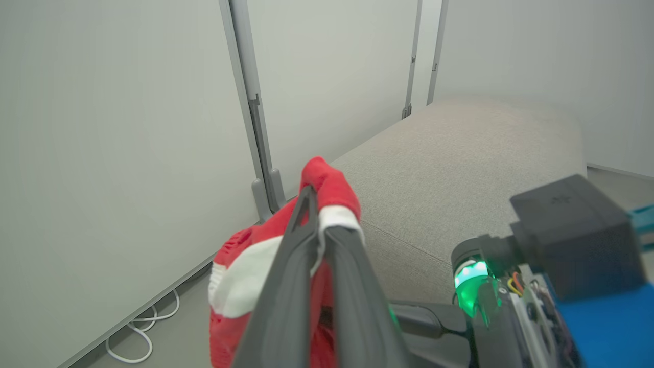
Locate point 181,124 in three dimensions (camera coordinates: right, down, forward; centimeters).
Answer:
(-34.3, -12.2, 58.5)

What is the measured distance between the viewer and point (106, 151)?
0.481m

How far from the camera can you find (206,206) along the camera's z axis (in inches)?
27.58

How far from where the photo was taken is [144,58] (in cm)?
48.8

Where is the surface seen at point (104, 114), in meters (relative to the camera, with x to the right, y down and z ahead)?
(-0.426, -0.120, 0.463)

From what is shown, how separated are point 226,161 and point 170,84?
0.241 m

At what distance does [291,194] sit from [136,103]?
1.947 feet

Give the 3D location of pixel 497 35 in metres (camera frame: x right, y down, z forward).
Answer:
(0.783, -0.645, 1.100)

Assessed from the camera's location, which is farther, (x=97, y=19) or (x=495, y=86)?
(x=495, y=86)

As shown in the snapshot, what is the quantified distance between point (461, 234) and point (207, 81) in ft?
2.107

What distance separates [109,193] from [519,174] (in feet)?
2.861

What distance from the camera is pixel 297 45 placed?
0.778 meters

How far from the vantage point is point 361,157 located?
66.0 cm

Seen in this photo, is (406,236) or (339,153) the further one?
(339,153)

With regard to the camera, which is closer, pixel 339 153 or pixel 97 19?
pixel 97 19

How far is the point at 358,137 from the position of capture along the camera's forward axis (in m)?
1.258

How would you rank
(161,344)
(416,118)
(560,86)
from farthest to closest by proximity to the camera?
1. (560,86)
2. (416,118)
3. (161,344)

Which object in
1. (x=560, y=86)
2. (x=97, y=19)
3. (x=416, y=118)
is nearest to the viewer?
(x=97, y=19)

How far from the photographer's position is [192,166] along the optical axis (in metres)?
0.636

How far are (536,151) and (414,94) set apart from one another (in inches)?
39.37

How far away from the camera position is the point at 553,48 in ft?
3.217

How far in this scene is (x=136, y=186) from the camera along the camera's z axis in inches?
21.41

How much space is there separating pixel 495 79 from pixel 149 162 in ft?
4.720
